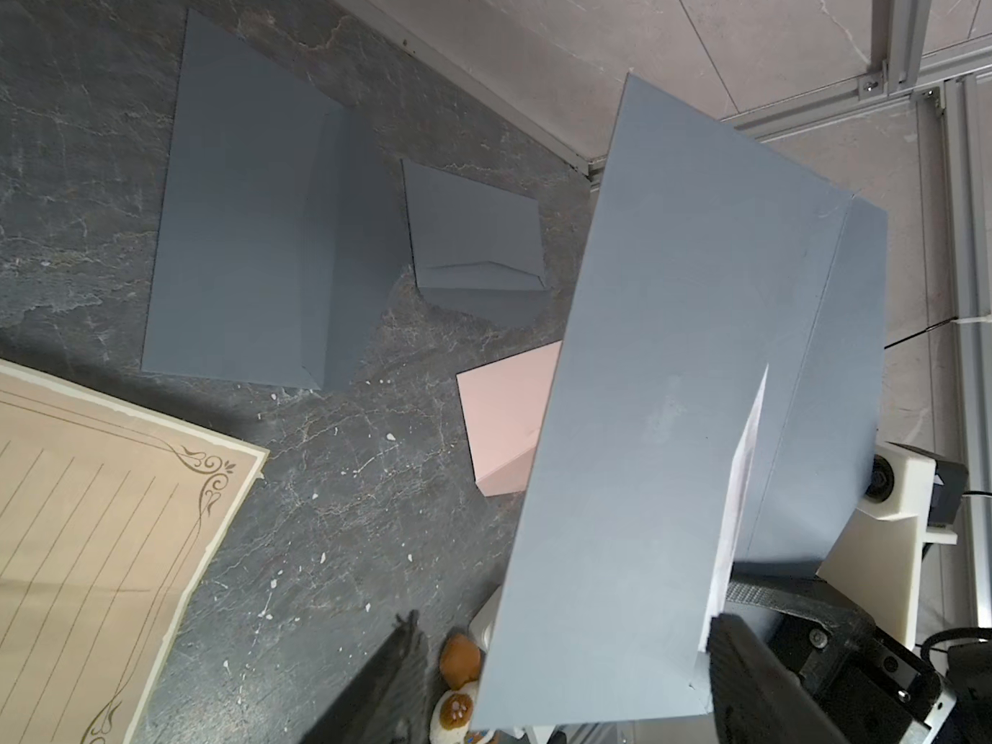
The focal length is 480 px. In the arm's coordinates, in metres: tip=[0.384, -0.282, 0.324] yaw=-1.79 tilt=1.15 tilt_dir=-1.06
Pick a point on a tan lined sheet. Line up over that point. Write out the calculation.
Tan lined sheet: pixel (42, 548)
Going straight down, the gripper lands at: (59, 543)
Offset right in the picture ≈ -0.006 m
Offset up in the picture ≈ -0.002 m
Picture right, in the arm's axes = (cos(yaw), sin(yaw)) = (cos(-1.79), sin(-1.79)) = (-0.217, -0.976)
Picture up, in the arm's axes = (-sin(yaw), cos(yaw)) = (0.976, -0.217)
Move = offset right * picture right + offset up * picture up = -0.006 * (-0.217, -0.976) + (-0.002) * (0.976, -0.217) = (-0.001, 0.006) m
Target = tip + move = (0.384, -0.282) + (-0.001, 0.006) = (0.383, -0.276) m
Distance to move = sqrt((-0.001)^2 + 0.006^2) = 0.006 m
Lined up before moving (within 0.02 m)? 0.006 < 0.02, so yes
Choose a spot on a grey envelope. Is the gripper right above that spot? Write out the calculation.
Grey envelope: pixel (666, 412)
Going straight down, the gripper lands at: (59, 543)
Offset right in the picture ≈ 0.082 m
Offset up in the picture ≈ 0.053 m
Picture right, in the arm's axes = (cos(yaw), sin(yaw)) = (cos(-1.79), sin(-1.79)) = (-0.217, -0.976)
Picture up, in the arm's axes = (-sin(yaw), cos(yaw)) = (0.976, -0.217)
Move = offset right * picture right + offset up * picture up = 0.082 * (-0.217, -0.976) + 0.053 * (0.976, -0.217) = (0.034, -0.092) m
Target = tip + move = (0.384, -0.282) + (0.034, -0.092) = (0.418, -0.374) m
Distance to move = sqrt(0.034^2 + (-0.092)^2) = 0.098 m
Lined up (within 0.02 m)? 0.098 >= 0.02, so no
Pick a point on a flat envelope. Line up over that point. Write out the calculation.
Flat envelope: pixel (255, 238)
Going straight down, the gripper lands at: (59, 543)
Offset right in the picture ≈ 0.070 m
Offset up in the picture ≈ 0.185 m
Picture right, in the arm's axes = (cos(yaw), sin(yaw)) = (cos(-1.79), sin(-1.79)) = (-0.217, -0.976)
Picture up, in the arm's axes = (-sin(yaw), cos(yaw)) = (0.976, -0.217)
Move = offset right * picture right + offset up * picture up = 0.070 * (-0.217, -0.976) + 0.185 * (0.976, -0.217) = (0.165, -0.108) m
Target = tip + move = (0.384, -0.282) + (0.165, -0.108) = (0.549, -0.390) m
Distance to move = sqrt(0.165^2 + (-0.108)^2) = 0.197 m
Lined up before moving (within 0.02 m)? 0.197 >= 0.02, so no
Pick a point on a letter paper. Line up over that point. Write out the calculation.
Letter paper: pixel (741, 480)
Going straight down, the gripper lands at: (59, 543)
Offset right in the picture ≈ 0.123 m
Offset up in the picture ≈ 0.029 m
Picture right, in the arm's axes = (cos(yaw), sin(yaw)) = (cos(-1.79), sin(-1.79)) = (-0.217, -0.976)
Picture up, in the arm's axes = (-sin(yaw), cos(yaw)) = (0.976, -0.217)
Move = offset right * picture right + offset up * picture up = 0.123 * (-0.217, -0.976) + 0.029 * (0.976, -0.217) = (0.002, -0.126) m
Target = tip + move = (0.384, -0.282) + (0.002, -0.126) = (0.386, -0.408) m
Distance to move = sqrt(0.002^2 + (-0.126)^2) = 0.126 m
Lined up before moving (within 0.02 m)? 0.126 >= 0.02, so no
